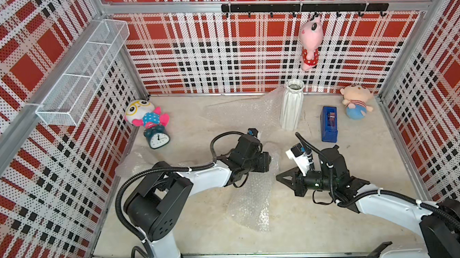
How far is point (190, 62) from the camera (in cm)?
114.1
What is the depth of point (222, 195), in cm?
91.9
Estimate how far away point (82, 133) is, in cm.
83.1
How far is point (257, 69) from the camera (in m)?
1.189
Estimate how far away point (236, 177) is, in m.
0.705
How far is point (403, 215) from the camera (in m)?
0.509
